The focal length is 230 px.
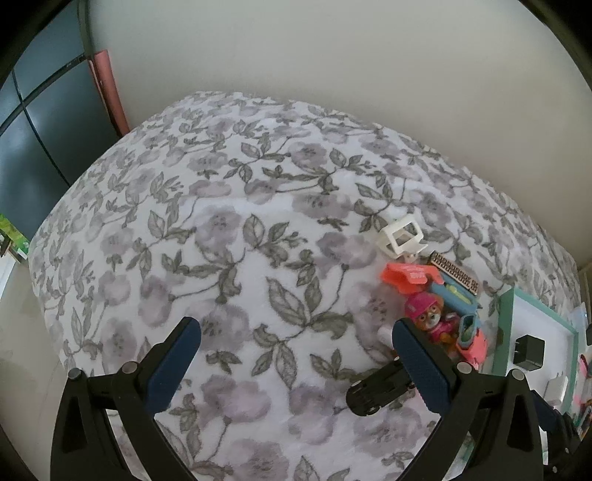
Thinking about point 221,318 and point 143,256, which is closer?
point 221,318

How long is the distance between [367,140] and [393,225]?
22.4cm

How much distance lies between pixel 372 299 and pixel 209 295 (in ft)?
0.560

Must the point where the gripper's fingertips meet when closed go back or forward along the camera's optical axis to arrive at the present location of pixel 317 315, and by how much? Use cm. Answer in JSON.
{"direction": "forward", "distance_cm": 8.8}

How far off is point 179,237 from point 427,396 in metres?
0.292

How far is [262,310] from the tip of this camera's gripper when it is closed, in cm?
9.8

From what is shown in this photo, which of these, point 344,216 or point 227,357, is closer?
point 227,357

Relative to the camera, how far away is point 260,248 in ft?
0.837

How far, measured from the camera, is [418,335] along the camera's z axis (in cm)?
8.8

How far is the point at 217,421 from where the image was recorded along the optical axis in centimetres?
16.3

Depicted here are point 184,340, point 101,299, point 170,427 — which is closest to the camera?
point 184,340

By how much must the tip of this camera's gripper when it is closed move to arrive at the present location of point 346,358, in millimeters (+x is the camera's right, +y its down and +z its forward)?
(49, 64, 66)

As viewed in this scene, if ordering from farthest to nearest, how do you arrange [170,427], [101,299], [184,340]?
[101,299] > [170,427] > [184,340]

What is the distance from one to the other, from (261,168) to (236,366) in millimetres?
273

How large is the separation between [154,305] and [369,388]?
23.5cm

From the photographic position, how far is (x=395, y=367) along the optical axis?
16.6 cm

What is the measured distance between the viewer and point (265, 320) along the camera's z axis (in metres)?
0.216

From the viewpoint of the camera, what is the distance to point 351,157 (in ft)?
1.120

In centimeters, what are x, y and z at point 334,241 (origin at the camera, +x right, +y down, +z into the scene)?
(4.6, -1.4, 26.1)

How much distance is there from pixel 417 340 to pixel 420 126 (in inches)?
18.87

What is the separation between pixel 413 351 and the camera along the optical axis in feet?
0.278

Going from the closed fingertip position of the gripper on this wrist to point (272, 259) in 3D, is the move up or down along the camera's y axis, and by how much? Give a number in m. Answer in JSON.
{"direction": "up", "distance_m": 0.029}

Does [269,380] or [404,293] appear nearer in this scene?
[269,380]

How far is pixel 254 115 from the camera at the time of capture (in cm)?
42.1

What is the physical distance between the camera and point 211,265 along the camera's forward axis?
0.802ft

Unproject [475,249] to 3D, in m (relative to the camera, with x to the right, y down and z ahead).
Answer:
(0.263, -0.007, 0.255)

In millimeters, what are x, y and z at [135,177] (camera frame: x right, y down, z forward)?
(-300, -144, 333)
